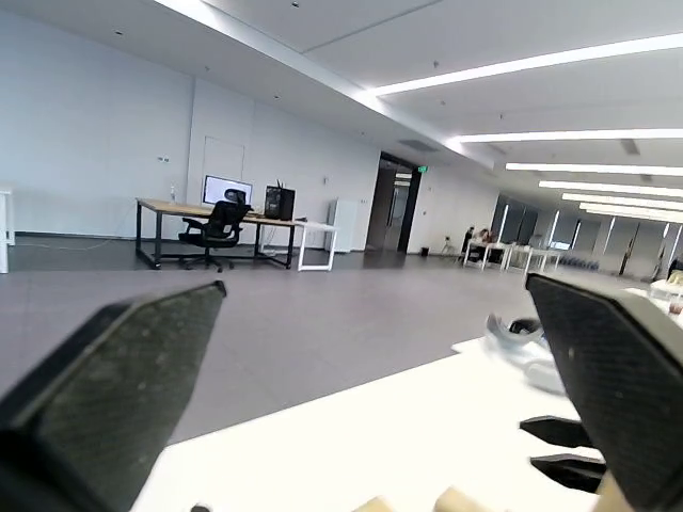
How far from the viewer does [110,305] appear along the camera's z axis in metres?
0.061

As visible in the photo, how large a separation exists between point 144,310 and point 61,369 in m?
0.016

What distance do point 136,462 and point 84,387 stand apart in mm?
20

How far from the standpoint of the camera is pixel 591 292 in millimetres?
70

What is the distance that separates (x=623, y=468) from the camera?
0.062m

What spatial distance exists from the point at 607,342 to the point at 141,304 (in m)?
0.092

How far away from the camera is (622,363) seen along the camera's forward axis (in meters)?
0.062

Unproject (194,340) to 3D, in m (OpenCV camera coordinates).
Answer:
(-0.038, 0.016, 0.078)

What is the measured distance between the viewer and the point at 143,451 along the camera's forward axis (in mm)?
62

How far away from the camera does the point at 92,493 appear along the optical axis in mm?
52

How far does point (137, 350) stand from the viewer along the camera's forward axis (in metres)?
0.060

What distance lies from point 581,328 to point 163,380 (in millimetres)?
91

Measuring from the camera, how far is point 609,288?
0.230ft

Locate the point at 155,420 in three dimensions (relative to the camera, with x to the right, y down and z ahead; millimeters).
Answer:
(-40, 30, 65)

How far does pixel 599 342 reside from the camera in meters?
0.067

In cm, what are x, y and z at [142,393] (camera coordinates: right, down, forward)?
(-4.0, 2.3, 6.2)

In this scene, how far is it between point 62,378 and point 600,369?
0.318ft

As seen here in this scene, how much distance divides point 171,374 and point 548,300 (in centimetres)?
9.4
